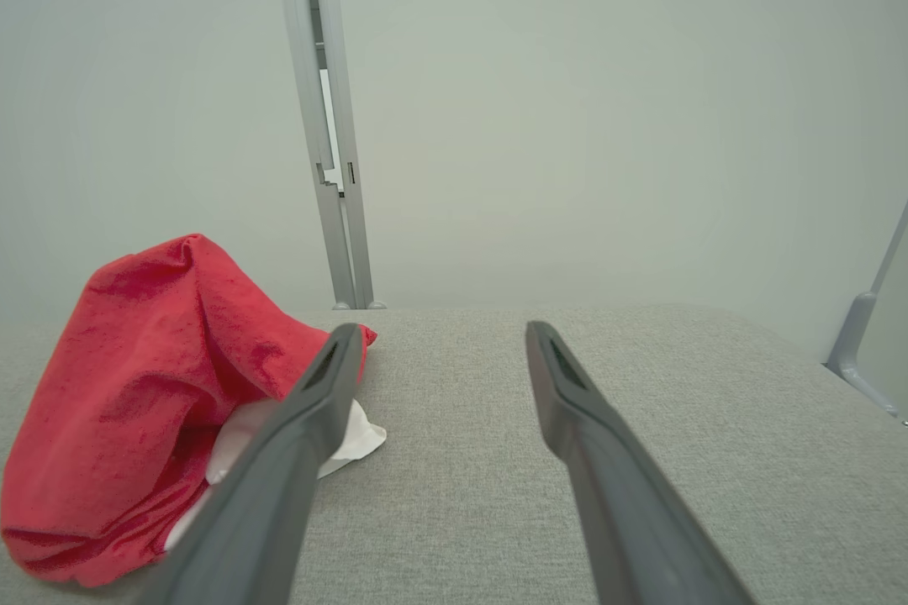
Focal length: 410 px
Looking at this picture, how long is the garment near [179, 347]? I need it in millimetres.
178

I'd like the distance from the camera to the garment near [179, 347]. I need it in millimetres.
204

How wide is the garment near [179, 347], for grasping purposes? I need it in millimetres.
103

